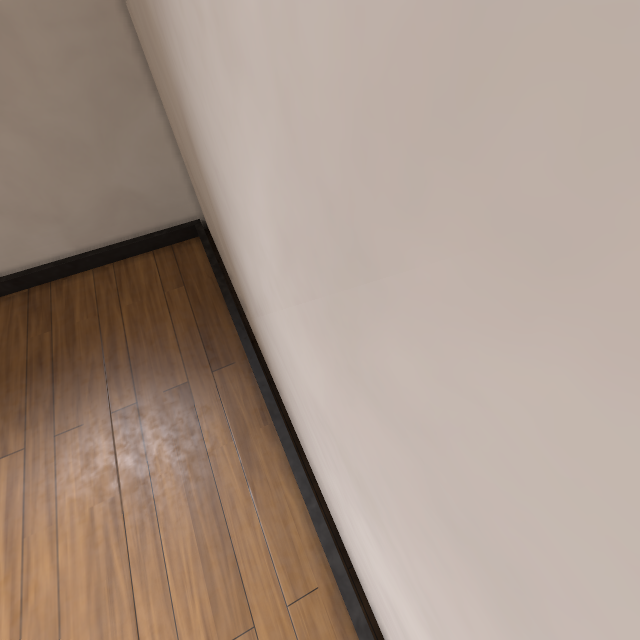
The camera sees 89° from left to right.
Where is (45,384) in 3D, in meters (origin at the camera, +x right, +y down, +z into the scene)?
(-1.231, 0.289, 1.461)

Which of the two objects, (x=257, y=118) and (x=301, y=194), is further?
(x=257, y=118)

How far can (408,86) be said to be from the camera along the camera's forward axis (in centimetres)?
7.9

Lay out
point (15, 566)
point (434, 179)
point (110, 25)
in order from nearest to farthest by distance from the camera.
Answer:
1. point (434, 179)
2. point (15, 566)
3. point (110, 25)

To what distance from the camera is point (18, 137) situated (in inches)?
52.04

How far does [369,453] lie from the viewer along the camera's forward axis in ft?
0.859

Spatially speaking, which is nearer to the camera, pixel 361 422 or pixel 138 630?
pixel 361 422

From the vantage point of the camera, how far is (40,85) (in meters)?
1.237

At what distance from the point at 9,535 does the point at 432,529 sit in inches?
64.40

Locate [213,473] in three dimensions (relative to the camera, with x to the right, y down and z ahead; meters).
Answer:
(-0.411, 0.592, 1.256)

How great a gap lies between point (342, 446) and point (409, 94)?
0.356 m

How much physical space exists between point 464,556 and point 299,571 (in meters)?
1.189

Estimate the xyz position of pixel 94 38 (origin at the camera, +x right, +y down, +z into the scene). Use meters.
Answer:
(-0.835, -1.042, 1.206)

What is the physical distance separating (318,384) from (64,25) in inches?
64.23

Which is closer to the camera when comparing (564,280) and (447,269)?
(564,280)

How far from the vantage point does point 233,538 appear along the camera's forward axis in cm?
114.0

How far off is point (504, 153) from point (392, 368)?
0.348 feet

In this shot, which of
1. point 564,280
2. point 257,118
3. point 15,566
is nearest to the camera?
point 564,280

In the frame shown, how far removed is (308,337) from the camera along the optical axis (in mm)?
319

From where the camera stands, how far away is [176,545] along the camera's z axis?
113.0 centimetres

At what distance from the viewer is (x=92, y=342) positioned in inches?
62.19

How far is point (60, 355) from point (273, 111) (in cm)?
184.3

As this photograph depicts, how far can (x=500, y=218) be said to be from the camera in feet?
0.227
